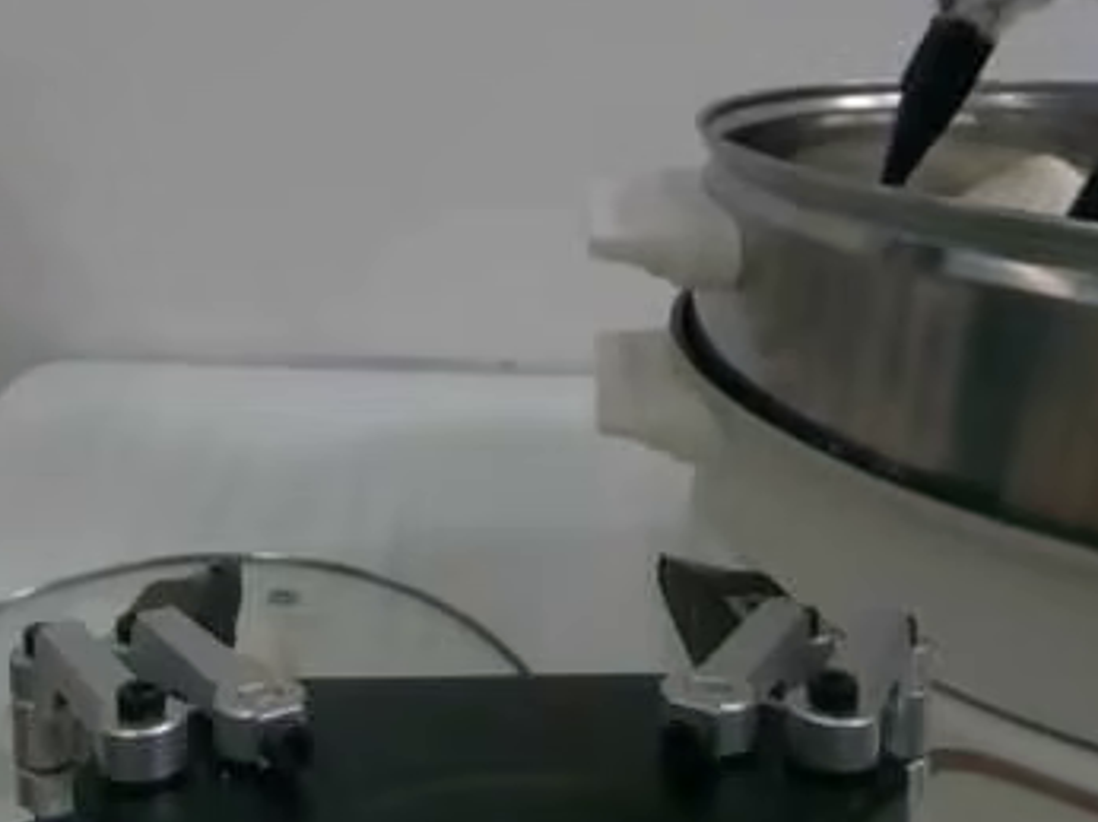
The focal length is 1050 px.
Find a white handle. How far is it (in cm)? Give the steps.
Pixel: (661, 226)
Edge pixels: (591, 228), (737, 228)
Size in the image = 737 - 591 = 146 px
Actual size ≈ 4.4 cm
Depth = focal length * actual size / size in the image = 1050 * 4.4 / 146 = 31.6 cm
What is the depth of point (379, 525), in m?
0.528
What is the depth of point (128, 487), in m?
0.564
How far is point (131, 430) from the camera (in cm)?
62.8
